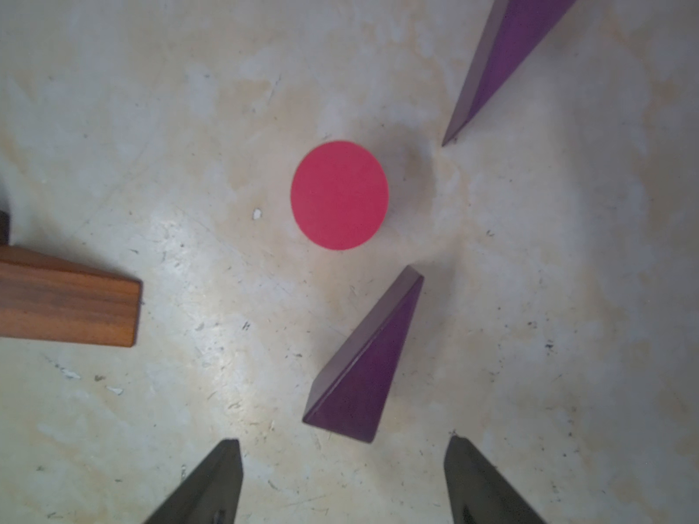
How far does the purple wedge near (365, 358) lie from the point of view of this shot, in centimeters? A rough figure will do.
Roughly 10 cm from the viewpoint.
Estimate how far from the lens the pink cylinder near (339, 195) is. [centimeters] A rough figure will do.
Roughly 9 cm.
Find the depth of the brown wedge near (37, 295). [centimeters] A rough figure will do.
That's 12 cm.
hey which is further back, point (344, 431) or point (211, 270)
The farther one is point (211, 270).
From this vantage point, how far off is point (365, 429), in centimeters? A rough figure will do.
11 cm from the camera.
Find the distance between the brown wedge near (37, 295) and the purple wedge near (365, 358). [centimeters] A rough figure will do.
approx 13 cm
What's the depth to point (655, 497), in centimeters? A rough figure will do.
Around 13 cm.
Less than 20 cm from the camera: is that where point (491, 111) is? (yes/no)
yes
